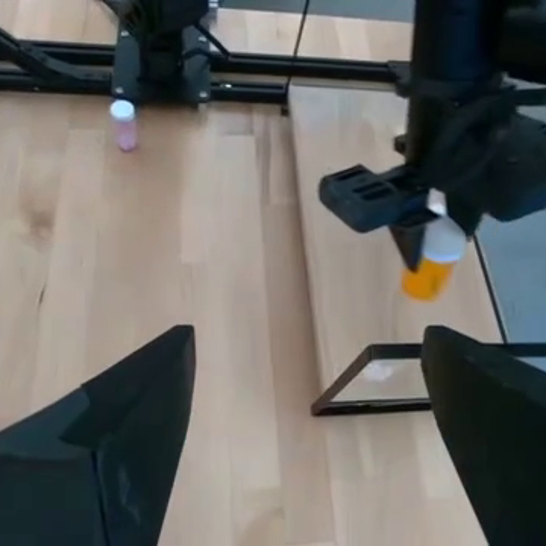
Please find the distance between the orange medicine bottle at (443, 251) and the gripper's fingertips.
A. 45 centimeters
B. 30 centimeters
B. 30 centimeters
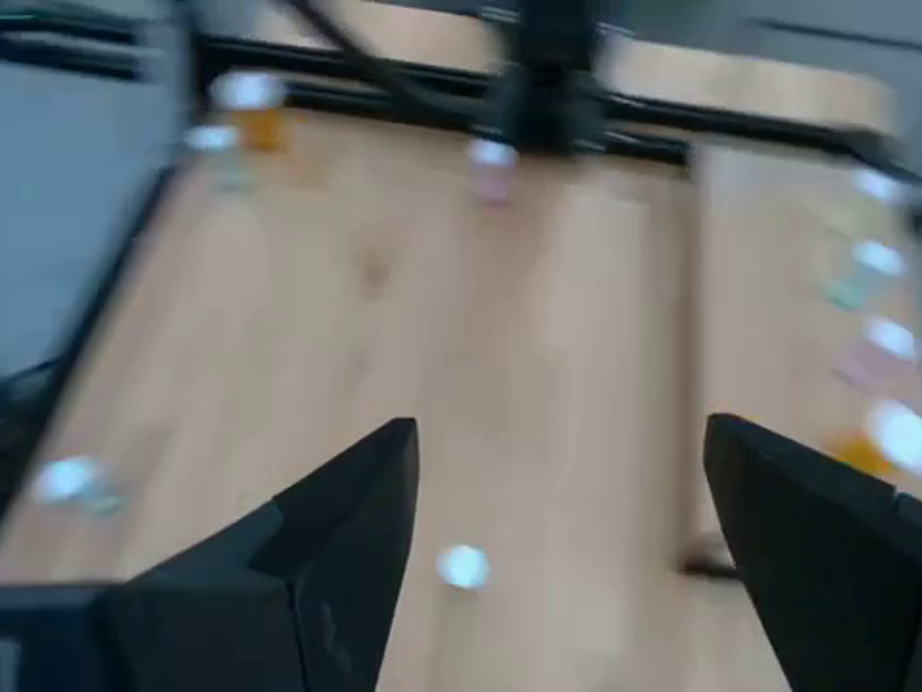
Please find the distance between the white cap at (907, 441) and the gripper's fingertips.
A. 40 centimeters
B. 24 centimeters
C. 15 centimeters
A. 40 centimeters
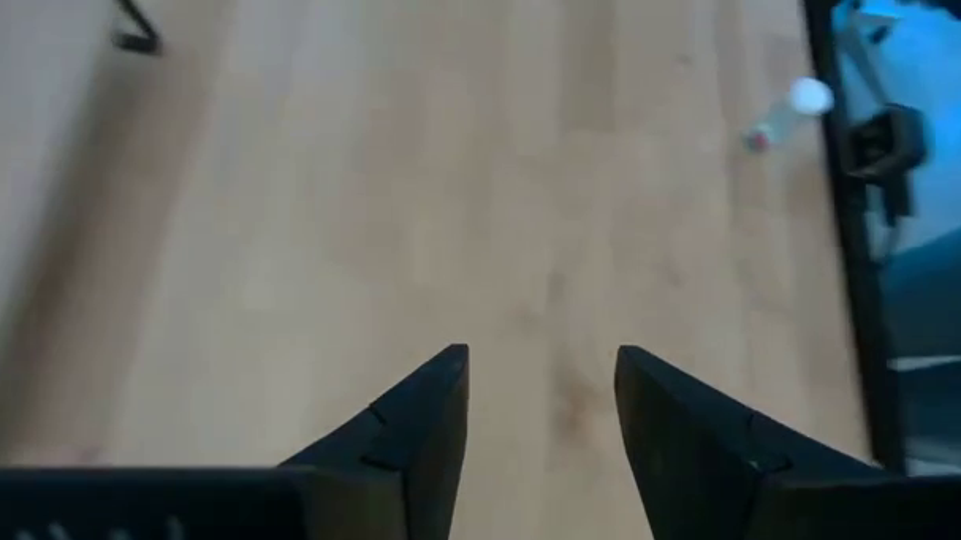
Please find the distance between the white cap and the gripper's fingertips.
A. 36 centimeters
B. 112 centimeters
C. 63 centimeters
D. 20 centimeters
A. 36 centimeters
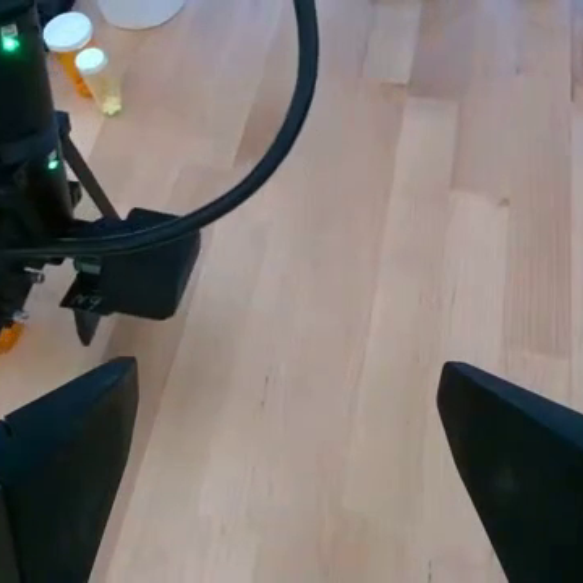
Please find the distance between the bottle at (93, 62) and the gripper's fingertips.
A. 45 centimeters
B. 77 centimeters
A. 45 centimeters
